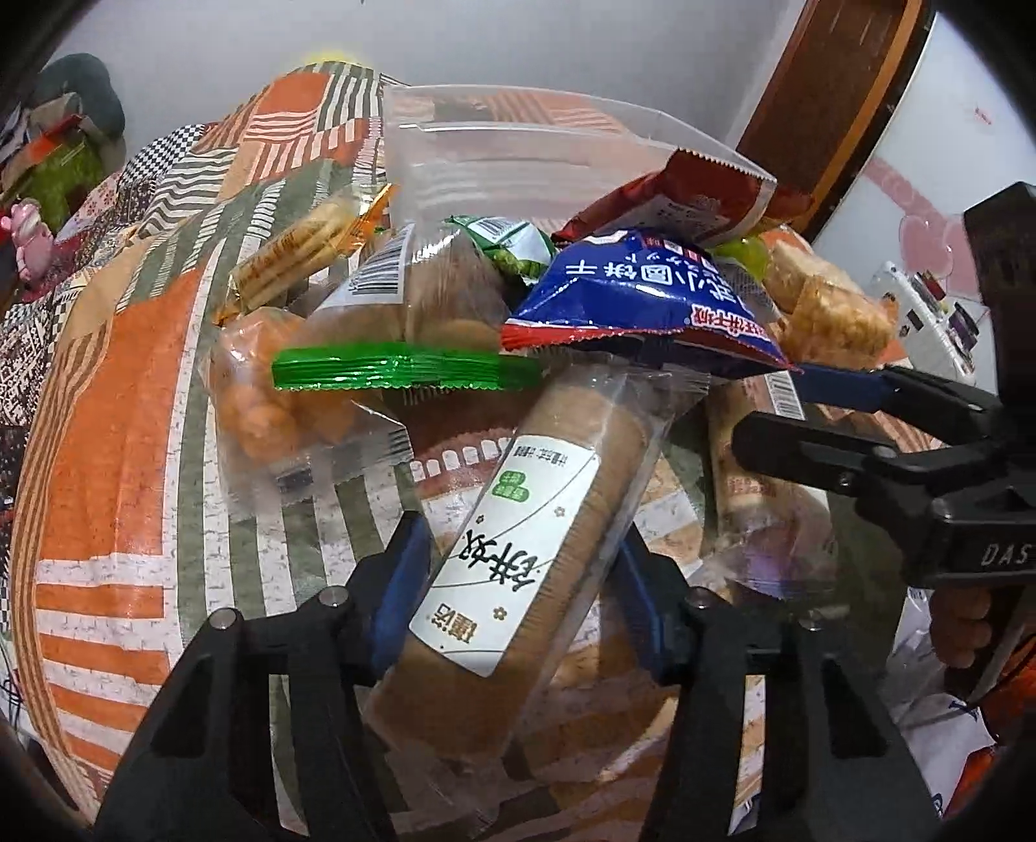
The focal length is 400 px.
camera range to the green-edged packet (cm)	10.9
the green-edged packet physical width (cm)	1.4
which farther the blue snack bag or the brown biscuit roll	blue snack bag
